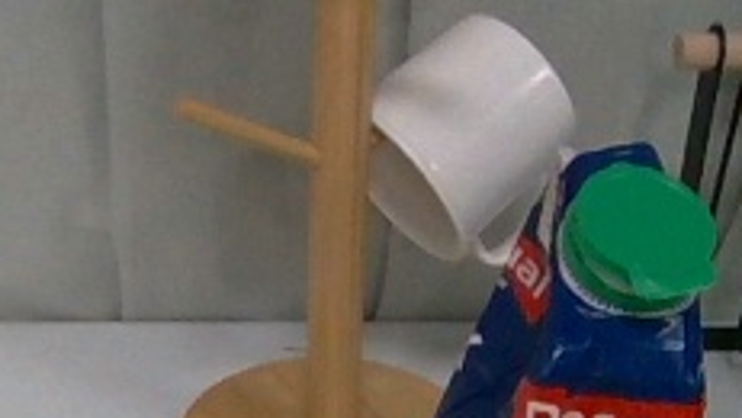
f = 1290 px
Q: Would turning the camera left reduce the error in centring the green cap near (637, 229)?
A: No.
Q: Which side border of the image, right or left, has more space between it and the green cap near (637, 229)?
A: Left.
